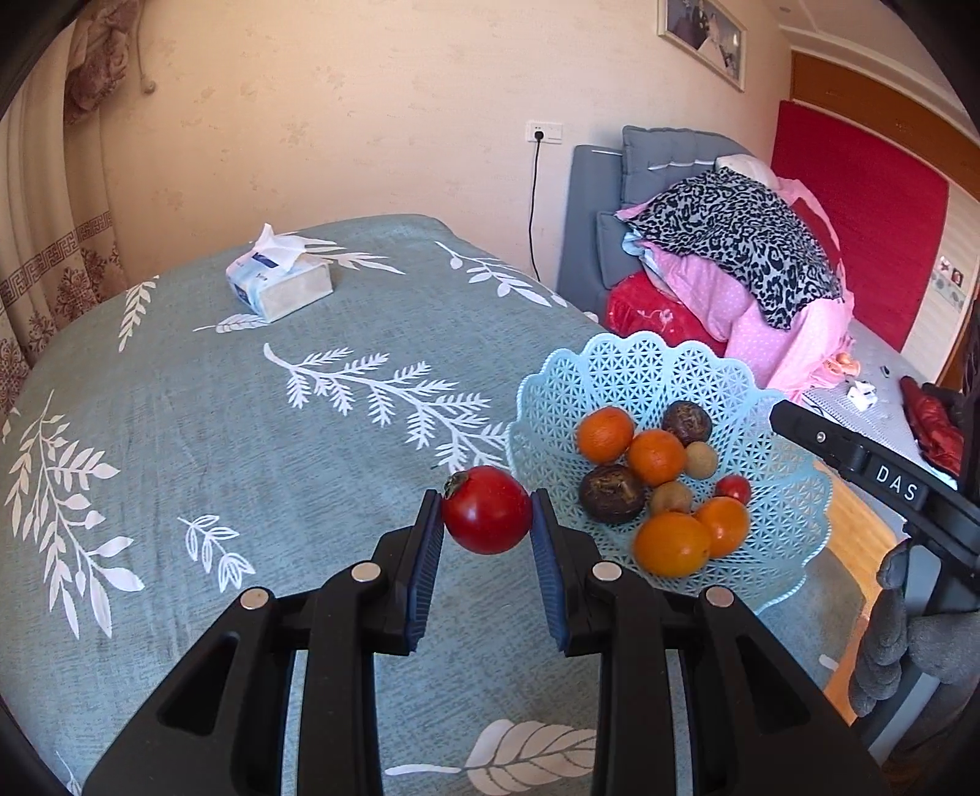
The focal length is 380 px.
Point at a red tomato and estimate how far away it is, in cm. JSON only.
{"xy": [486, 509], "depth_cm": 10.7}
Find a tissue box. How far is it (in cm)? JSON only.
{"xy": [279, 284], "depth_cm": 34.2}
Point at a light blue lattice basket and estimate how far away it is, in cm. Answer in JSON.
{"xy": [667, 373], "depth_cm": 27.3}
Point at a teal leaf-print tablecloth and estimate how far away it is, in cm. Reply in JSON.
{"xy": [183, 398], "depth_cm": 26.5}
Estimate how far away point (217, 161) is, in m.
0.699
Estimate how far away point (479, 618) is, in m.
0.169
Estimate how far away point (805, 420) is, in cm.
13.7
